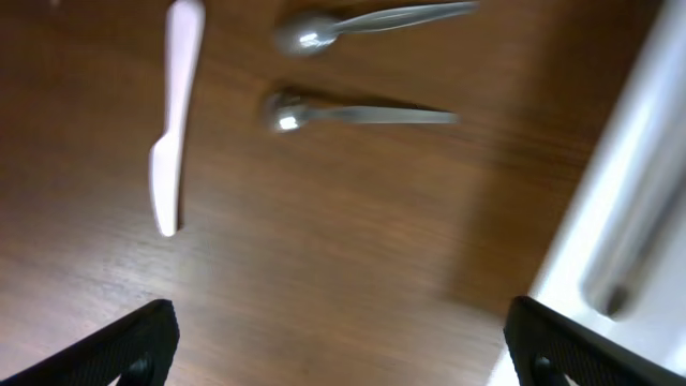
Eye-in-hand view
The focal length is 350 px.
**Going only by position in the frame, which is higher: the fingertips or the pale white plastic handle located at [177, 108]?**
The pale white plastic handle located at [177, 108]

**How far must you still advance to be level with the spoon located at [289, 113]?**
17.8 centimetres

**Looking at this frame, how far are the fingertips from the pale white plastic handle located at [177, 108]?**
22.5 centimetres

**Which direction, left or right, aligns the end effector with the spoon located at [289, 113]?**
Left

